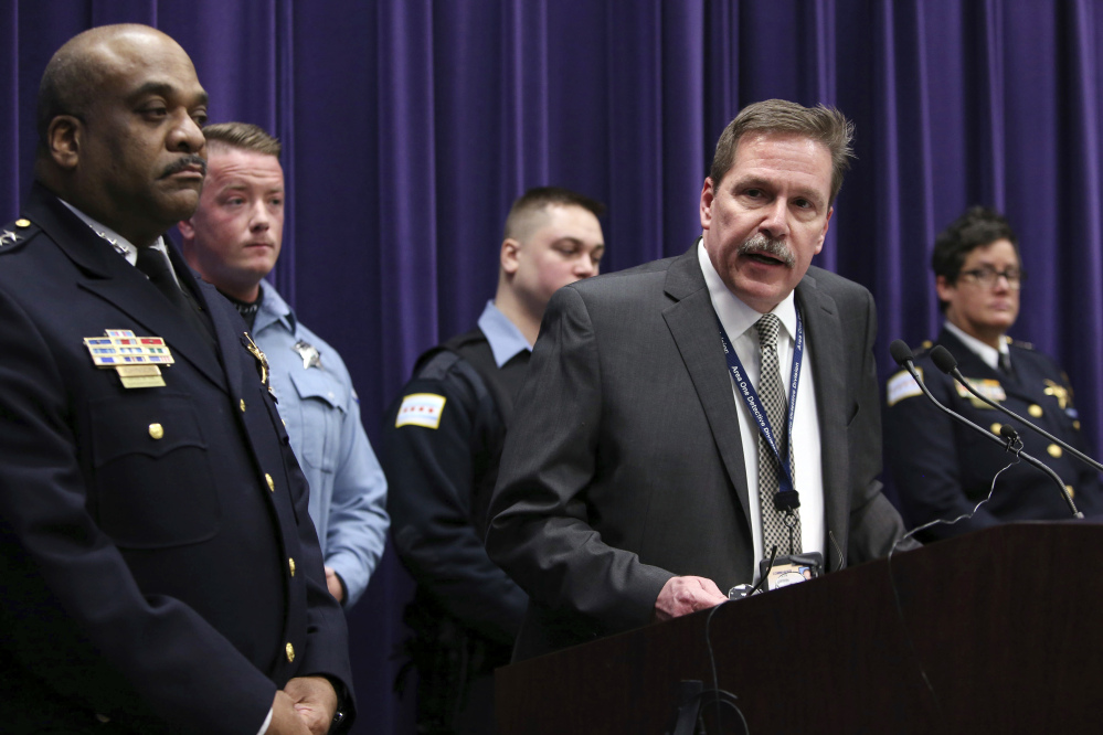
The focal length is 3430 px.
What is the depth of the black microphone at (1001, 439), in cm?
359.7
